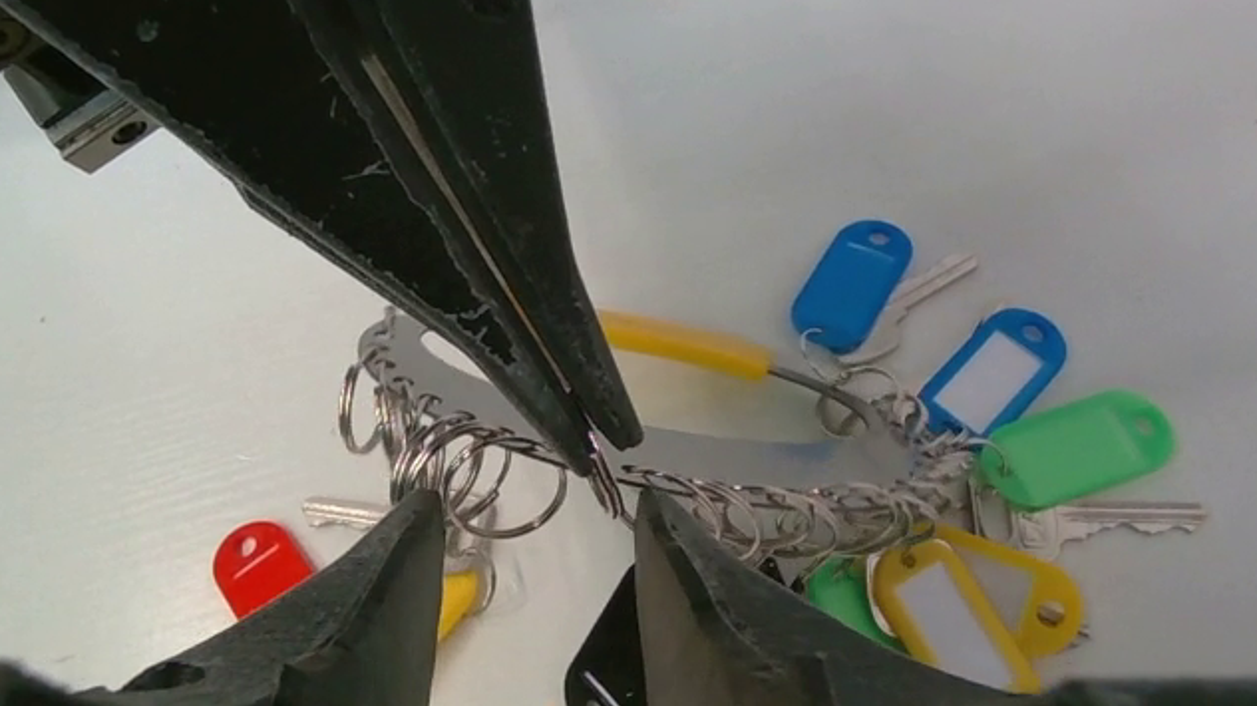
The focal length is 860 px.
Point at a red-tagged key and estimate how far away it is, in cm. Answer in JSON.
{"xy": [261, 565], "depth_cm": 22.5}
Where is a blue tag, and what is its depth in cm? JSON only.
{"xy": [870, 253], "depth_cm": 24.0}
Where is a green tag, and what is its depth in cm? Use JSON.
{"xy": [1098, 442], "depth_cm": 20.8}
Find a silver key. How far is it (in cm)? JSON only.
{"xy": [957, 267], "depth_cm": 24.3}
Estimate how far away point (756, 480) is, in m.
0.22
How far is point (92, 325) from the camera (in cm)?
27.9
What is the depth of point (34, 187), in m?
0.31
